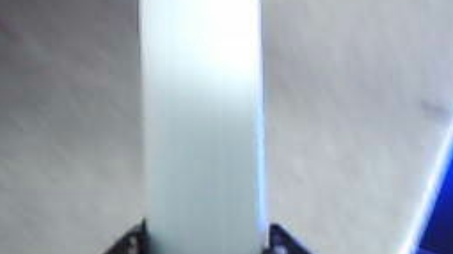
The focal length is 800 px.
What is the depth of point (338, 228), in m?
0.251
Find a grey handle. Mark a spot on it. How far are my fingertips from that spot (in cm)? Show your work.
Where the fingertips would meet: at (206, 252), depth ≈ 13.3 cm
Grey handle: at (199, 18), depth ≈ 11.2 cm
Forward = object depth − fingertip depth = 11.2 − 13.3 = -2.1 cm
Right of the fingertips ≈ -0.1 cm
Down from the fingertips ≈ -3.7 cm
Straight-line distance = √(forward² + right² + down²) = √((-2.1)² + (-0.1)² + (-3.7)²) = 4.3 cm
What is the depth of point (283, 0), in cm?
25.1
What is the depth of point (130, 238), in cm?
12.4
